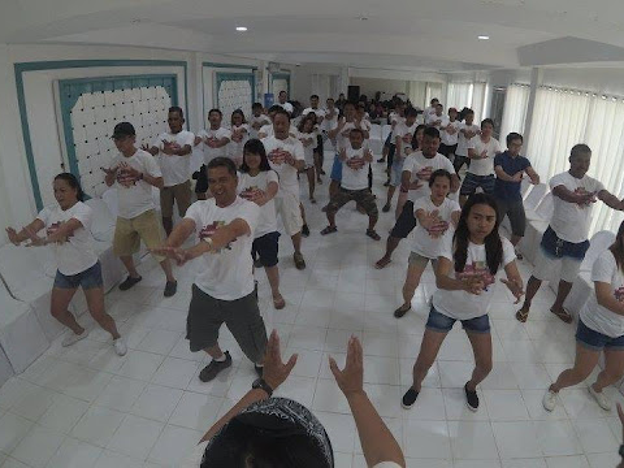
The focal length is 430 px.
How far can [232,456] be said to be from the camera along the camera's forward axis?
0.90 meters

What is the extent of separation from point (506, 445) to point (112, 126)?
5.68 metres

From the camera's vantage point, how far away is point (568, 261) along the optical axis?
395 cm

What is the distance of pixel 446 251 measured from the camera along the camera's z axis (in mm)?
2740

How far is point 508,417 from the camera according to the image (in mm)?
3072

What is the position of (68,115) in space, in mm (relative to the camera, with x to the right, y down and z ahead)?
(-2677, -1314, 4911)

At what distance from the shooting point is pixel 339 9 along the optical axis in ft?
10.2

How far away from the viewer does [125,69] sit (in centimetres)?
601

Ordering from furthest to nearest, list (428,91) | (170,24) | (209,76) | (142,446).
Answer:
(428,91) > (209,76) > (170,24) > (142,446)

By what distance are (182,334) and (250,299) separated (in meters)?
1.39

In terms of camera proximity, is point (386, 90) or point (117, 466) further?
point (386, 90)

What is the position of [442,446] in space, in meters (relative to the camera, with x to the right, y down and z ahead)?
(0.88, 1.43, 2.84)

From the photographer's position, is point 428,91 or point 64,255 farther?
point 428,91

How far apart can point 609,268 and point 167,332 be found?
11.9 ft

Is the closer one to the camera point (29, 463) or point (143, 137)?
point (29, 463)

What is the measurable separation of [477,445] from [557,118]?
213 inches

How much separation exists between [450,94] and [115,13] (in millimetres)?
15462

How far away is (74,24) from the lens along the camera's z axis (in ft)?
10.4

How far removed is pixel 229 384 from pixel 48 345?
1729mm

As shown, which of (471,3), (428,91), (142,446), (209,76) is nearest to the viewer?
(471,3)

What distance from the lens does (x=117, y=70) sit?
583cm

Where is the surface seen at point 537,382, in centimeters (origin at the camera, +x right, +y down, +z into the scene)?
(185, 122, 340)

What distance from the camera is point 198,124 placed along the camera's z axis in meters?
8.29
